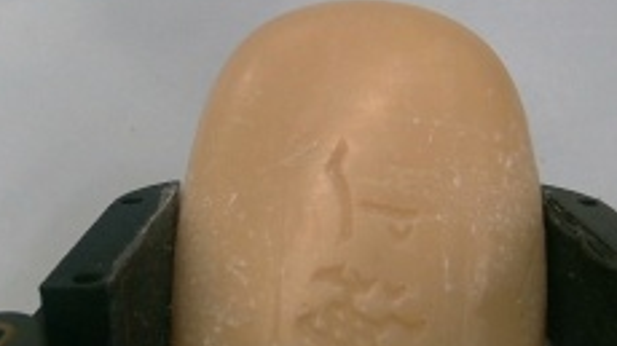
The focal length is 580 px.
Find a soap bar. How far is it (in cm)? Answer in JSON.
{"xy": [360, 258], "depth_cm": 7.5}
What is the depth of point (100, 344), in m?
0.071
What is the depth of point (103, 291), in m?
0.069
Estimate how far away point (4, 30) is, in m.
0.193
